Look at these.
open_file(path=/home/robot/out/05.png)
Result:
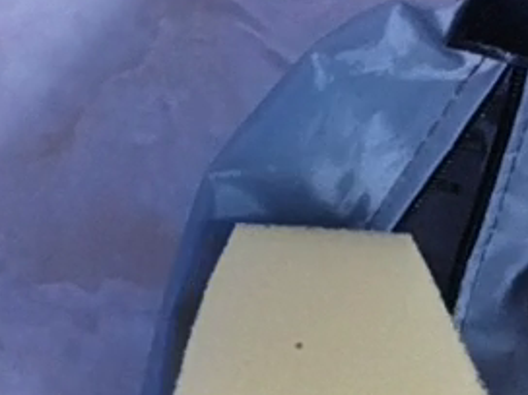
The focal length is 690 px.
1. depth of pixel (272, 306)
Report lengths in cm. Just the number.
8.3
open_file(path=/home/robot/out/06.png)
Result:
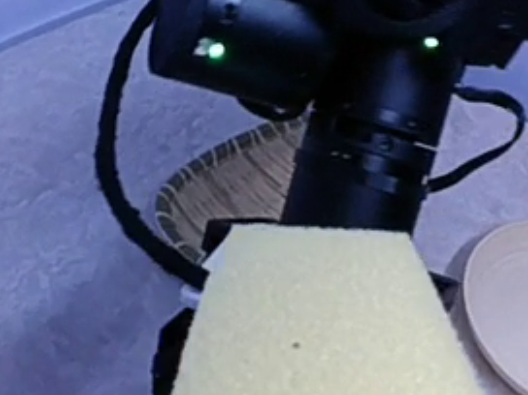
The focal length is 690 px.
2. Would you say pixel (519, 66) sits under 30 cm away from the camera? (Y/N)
N.
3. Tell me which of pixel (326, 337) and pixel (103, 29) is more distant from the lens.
pixel (103, 29)
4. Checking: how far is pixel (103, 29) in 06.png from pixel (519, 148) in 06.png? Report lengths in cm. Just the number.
47.7
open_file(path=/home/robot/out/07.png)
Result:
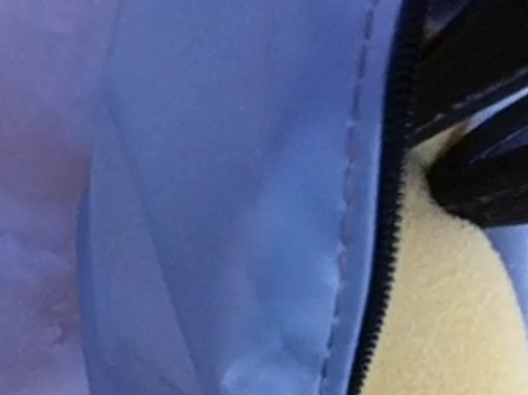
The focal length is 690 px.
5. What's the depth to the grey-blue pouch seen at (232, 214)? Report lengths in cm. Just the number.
7.4
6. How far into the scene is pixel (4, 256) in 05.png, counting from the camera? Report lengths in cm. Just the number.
17.8
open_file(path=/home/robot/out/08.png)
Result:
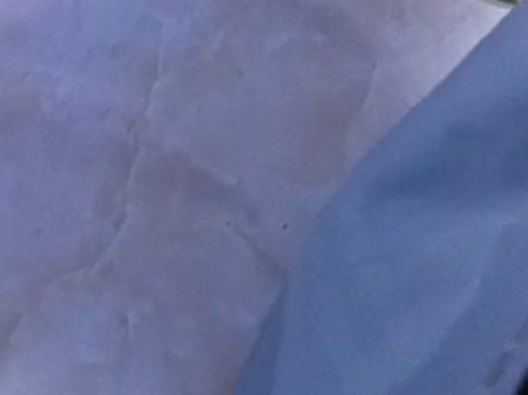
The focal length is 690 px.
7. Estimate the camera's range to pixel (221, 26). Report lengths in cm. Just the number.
16.8
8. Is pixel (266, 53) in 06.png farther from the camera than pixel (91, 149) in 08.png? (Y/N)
Y.
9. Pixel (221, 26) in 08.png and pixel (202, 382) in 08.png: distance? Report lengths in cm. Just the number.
8.8
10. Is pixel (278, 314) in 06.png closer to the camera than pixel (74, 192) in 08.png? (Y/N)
Y.
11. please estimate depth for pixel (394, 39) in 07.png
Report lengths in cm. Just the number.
6.7
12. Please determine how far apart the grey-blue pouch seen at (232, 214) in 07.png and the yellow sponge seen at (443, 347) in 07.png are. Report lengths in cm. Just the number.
4.3
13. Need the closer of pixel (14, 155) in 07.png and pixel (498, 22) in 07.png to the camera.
pixel (498, 22) in 07.png
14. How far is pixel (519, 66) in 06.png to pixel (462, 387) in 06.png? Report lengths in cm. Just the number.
80.4
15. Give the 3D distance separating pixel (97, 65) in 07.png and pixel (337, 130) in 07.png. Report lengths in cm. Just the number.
10.5
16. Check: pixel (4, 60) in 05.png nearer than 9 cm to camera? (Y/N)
N.
